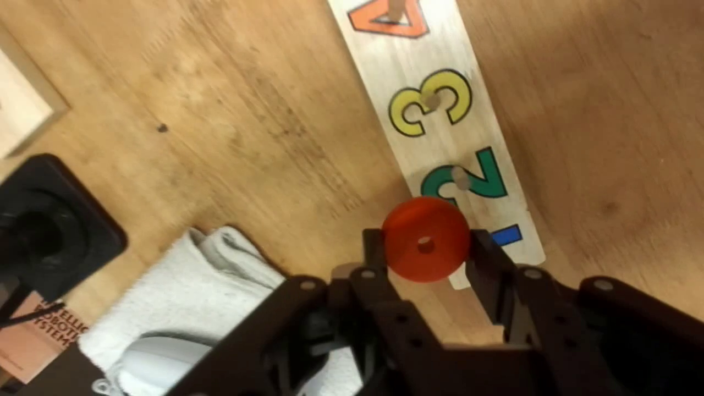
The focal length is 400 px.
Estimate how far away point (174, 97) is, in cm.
22.5
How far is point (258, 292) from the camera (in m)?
0.245
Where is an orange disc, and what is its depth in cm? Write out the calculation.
Location: (410, 238)
Endpoints: (426, 197), (426, 282)
Span in the image = 282 − 197 = 85 px
True span ≈ 3.5 cm
Depth = focal length × true span / span in the image = 400 × 3.5 / 85 = 16.5 cm
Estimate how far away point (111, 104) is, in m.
0.230
